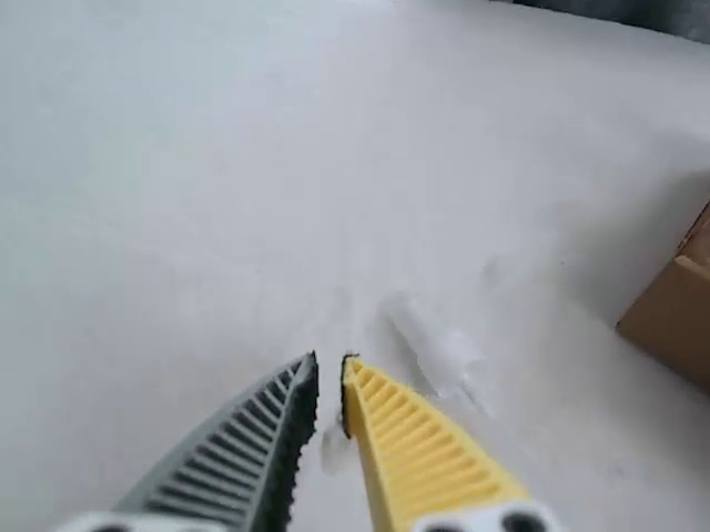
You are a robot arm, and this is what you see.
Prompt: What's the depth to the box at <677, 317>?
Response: Approximately 7.0in.

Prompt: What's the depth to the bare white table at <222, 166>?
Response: Approximately 9.7in.

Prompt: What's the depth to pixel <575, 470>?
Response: Approximately 7.0in.

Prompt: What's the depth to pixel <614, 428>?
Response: Approximately 7.3in.

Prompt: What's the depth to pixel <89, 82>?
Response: Approximately 11.0in.

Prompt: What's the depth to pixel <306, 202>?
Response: Approximately 9.3in.

